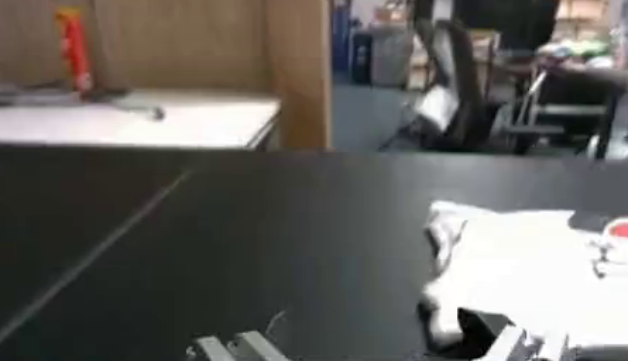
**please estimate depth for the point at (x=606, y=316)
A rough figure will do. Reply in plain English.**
Looks like 309 mm.

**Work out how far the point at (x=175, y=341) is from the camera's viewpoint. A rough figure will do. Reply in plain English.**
That's 341 mm.

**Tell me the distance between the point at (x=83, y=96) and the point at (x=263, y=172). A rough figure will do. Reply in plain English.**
They're about 840 mm apart.

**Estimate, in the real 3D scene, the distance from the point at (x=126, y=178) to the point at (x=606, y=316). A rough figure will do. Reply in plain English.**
Close to 601 mm.

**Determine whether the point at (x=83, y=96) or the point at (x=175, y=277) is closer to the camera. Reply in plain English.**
The point at (x=175, y=277) is nearer.

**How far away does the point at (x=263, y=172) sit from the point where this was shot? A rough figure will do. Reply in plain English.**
The point at (x=263, y=172) sits about 686 mm away.

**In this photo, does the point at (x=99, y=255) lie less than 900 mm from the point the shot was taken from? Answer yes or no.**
yes

